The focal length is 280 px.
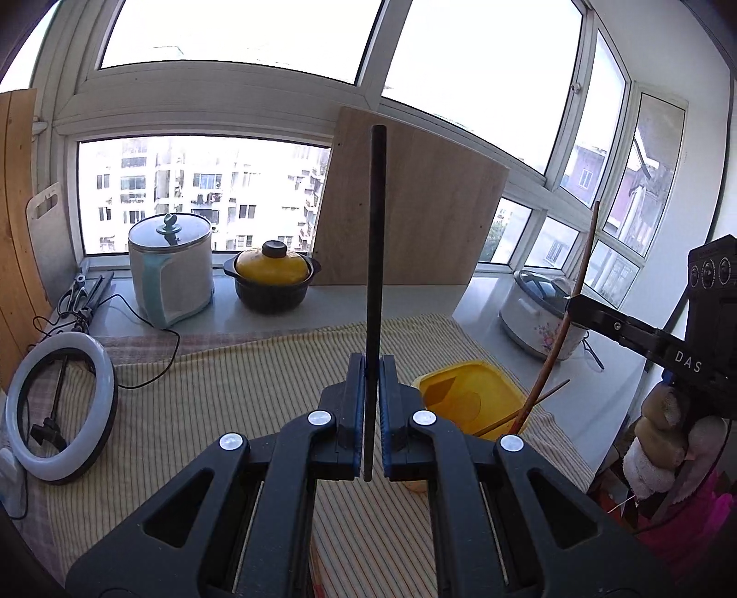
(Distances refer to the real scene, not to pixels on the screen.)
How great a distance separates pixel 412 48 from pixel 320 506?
924mm

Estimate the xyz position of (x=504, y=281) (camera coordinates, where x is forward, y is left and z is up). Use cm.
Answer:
(107.8, -55.8, 3.9)

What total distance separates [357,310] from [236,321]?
262 mm

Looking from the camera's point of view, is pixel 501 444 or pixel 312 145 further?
pixel 312 145

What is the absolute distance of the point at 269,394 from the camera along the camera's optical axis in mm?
375

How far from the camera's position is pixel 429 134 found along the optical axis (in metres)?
0.587

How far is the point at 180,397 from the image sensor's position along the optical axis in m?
0.313

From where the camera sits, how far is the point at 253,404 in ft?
1.157

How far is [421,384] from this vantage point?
29.7 centimetres

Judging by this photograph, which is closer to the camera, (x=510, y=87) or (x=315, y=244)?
(x=315, y=244)

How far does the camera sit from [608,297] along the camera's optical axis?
1.358 m

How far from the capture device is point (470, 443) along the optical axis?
7.1 cm

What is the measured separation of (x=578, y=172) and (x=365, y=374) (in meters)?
1.591

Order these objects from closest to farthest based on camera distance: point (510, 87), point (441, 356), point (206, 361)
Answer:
point (206, 361)
point (441, 356)
point (510, 87)

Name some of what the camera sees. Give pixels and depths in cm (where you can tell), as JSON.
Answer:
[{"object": "yellow-lidded black pot", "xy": [272, 281], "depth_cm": 49.3}, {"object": "leaning wooden board", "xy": [415, 207], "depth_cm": 67.8}, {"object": "yellow plastic bin", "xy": [479, 387], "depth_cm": 35.0}, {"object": "black chopstick", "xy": [376, 239]}, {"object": "flowered rice cooker", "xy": [539, 318], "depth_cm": 59.2}, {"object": "ring light", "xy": [60, 410]}]

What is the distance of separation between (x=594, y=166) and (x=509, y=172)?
0.940m

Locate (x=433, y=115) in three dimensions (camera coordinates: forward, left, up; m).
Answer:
(0.657, -0.177, 0.479)

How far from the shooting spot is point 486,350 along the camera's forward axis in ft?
2.034
